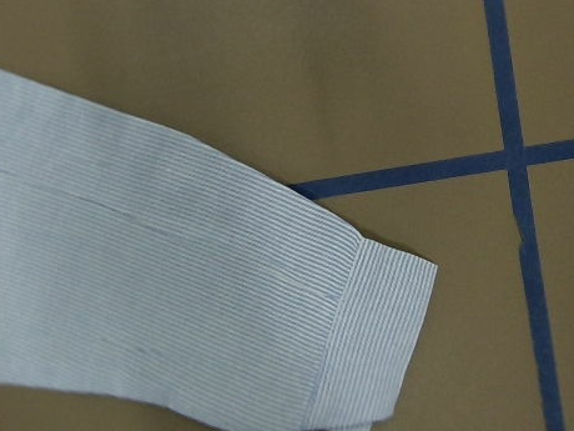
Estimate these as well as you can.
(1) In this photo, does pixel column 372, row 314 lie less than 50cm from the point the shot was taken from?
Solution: Yes.
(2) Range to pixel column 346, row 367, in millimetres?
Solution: Depth: 310mm.
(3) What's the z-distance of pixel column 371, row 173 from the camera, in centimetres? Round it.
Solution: Its depth is about 31cm.
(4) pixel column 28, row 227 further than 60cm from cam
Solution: No.
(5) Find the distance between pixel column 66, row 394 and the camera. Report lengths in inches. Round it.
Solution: That's 13in.
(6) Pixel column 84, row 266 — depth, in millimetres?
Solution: Estimated at 310mm.
